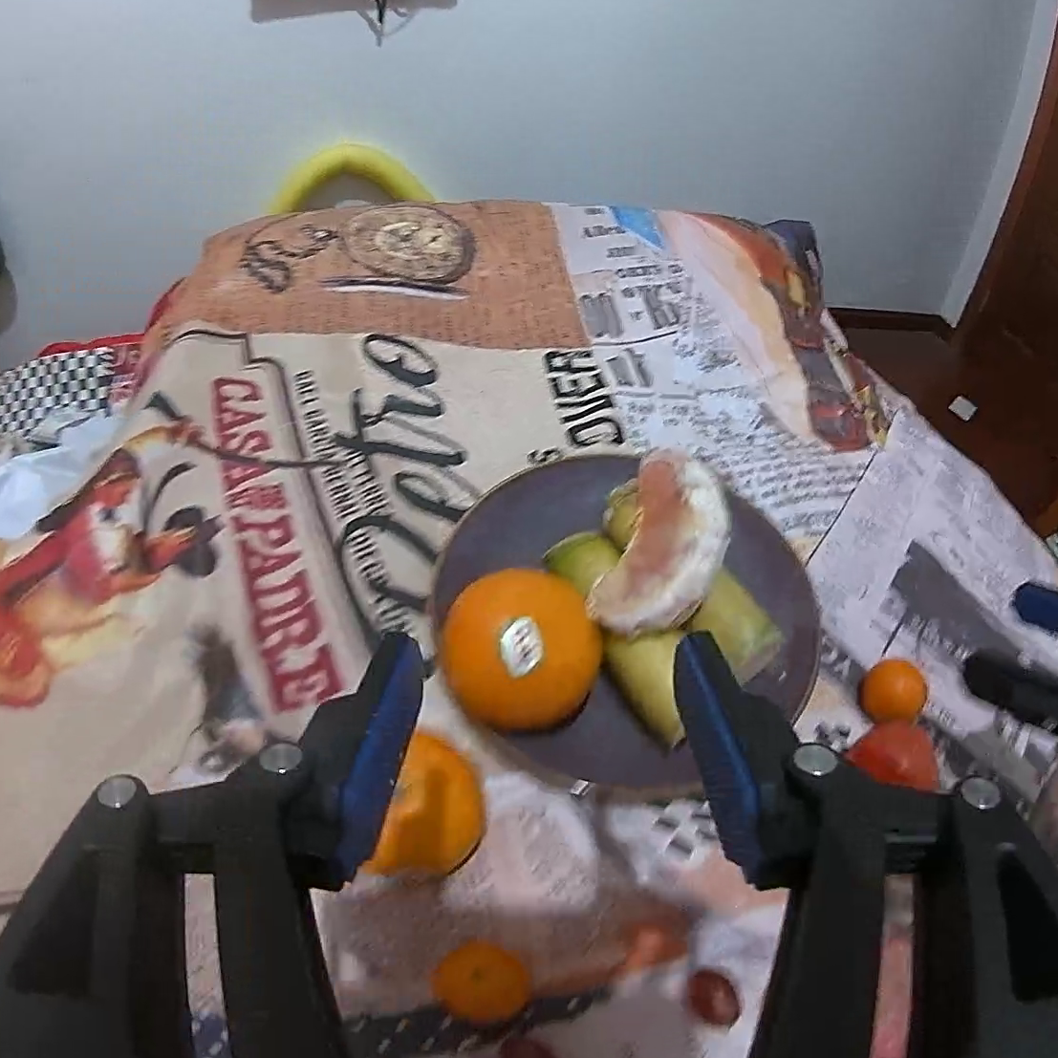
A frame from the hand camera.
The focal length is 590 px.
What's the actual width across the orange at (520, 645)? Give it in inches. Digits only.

2.5

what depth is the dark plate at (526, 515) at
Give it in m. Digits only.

0.314

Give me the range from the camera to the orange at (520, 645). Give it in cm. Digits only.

21.3

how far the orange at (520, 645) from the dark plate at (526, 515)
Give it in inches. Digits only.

4.4

